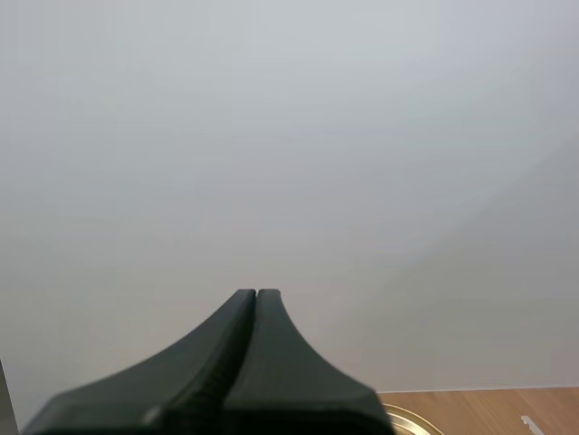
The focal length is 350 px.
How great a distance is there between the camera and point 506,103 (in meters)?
0.47

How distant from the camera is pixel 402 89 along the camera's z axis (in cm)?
46.8

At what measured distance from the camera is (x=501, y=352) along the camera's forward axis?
1.775ft

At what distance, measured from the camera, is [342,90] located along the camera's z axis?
1.540 feet

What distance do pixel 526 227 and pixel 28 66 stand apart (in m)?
0.72

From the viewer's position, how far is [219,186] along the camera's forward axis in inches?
19.53

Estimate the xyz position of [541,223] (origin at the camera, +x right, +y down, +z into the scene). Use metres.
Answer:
(0.354, 0.012, 0.501)

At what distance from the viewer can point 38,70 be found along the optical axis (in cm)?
46.3

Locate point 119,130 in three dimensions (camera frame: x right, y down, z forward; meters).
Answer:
(-0.243, -0.117, 0.482)

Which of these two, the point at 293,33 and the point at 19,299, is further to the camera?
the point at 19,299

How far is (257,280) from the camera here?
0.53 metres

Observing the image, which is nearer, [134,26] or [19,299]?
[134,26]

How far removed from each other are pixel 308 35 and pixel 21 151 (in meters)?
0.43

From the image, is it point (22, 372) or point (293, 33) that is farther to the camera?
point (22, 372)

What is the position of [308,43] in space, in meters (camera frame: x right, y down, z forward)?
(0.017, -0.225, 0.457)

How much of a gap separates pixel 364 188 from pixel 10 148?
0.50 metres

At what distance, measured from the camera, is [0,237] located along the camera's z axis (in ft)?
1.69

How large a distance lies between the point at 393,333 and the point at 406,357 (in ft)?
0.15

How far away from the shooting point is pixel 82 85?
470 millimetres

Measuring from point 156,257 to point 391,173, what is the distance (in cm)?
36.2

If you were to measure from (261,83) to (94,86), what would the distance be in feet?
0.74
